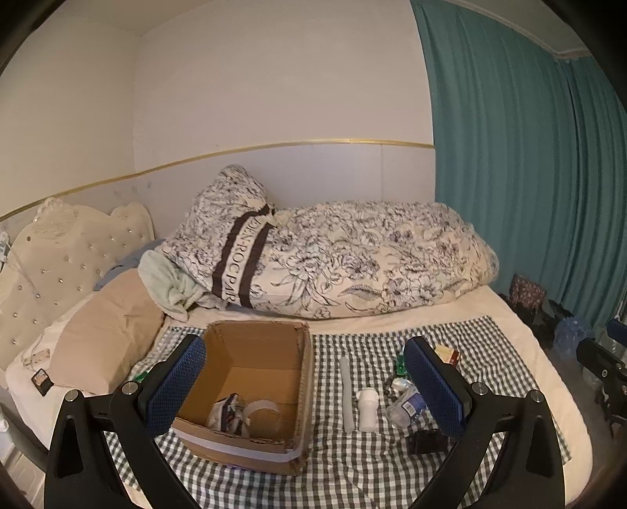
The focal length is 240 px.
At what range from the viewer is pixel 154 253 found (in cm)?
81.2

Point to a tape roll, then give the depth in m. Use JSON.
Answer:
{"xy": [263, 411], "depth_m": 0.442}

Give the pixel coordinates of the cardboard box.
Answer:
(243,392)

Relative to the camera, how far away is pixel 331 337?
65.7 cm

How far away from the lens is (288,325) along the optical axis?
495 mm

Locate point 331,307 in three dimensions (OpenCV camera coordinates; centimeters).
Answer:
(8.2, 11.5, 71.1)

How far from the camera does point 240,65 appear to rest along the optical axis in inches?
41.88

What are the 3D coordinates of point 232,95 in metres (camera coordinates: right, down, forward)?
(-0.439, -1.065, 1.160)

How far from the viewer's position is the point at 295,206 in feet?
4.599

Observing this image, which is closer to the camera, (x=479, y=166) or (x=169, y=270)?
(x=169, y=270)

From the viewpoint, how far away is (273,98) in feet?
3.787

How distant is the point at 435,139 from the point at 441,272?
92.4 centimetres

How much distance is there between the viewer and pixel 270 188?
54.23 inches

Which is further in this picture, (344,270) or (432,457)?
(344,270)

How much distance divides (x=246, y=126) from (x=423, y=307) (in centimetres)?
133.1

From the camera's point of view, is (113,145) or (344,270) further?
(113,145)

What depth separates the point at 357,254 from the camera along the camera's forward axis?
767 millimetres

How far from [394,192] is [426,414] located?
1208mm

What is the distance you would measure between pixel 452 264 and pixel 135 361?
106.5 cm
